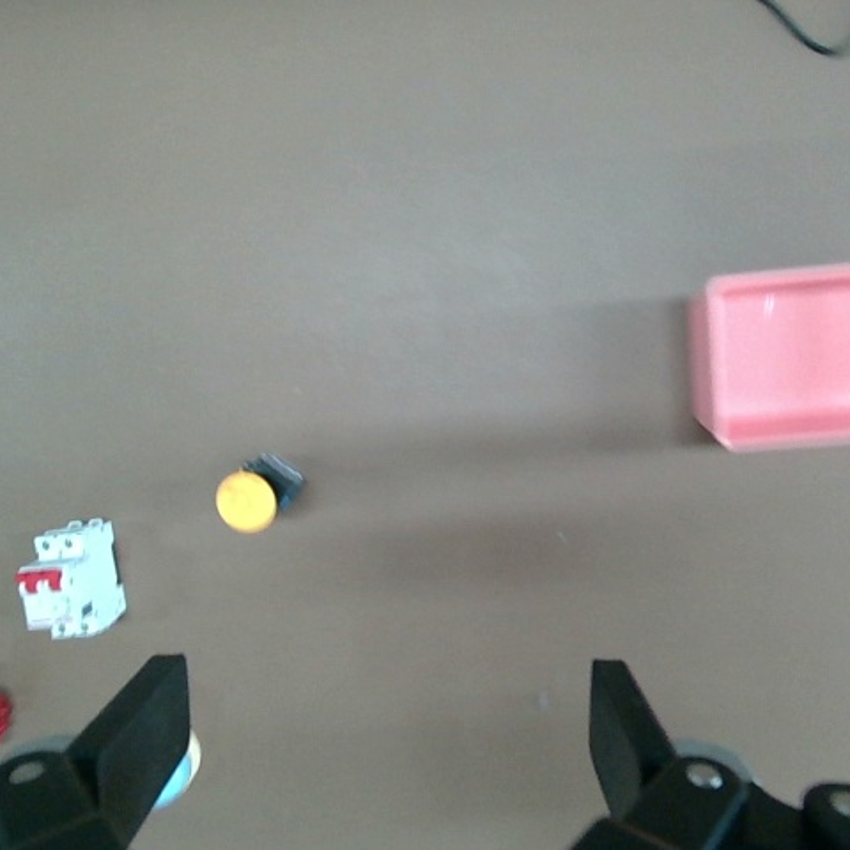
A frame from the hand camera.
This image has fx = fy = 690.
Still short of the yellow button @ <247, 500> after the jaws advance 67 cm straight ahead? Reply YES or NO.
NO
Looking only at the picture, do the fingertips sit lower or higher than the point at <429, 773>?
higher
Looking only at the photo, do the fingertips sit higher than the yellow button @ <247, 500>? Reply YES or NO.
NO
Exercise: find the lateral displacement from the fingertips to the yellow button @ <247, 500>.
left 11.5 cm
